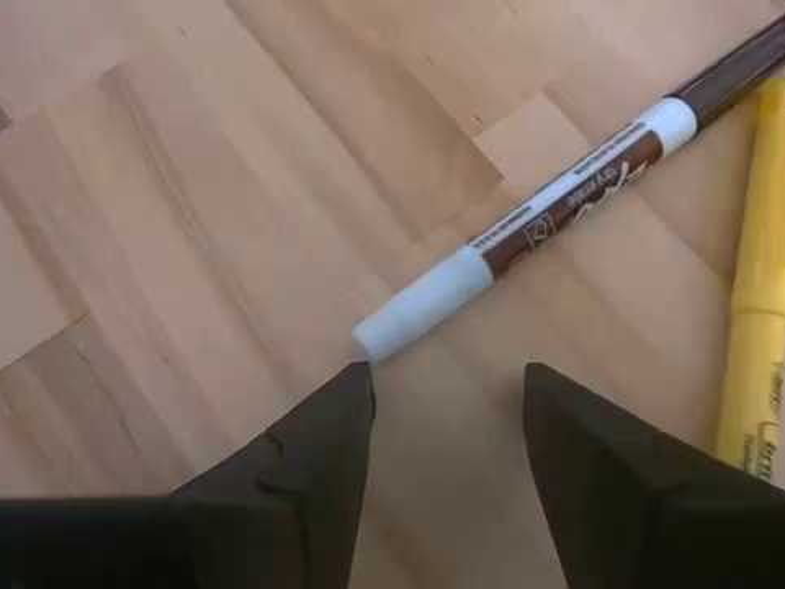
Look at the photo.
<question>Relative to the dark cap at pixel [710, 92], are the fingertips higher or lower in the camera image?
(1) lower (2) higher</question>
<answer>1</answer>
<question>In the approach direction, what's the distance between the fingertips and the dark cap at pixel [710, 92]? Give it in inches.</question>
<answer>0.6 inches</answer>
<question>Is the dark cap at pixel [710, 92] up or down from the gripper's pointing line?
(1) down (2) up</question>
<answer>2</answer>
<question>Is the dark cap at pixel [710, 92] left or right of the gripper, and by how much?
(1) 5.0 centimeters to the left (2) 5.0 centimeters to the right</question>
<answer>2</answer>
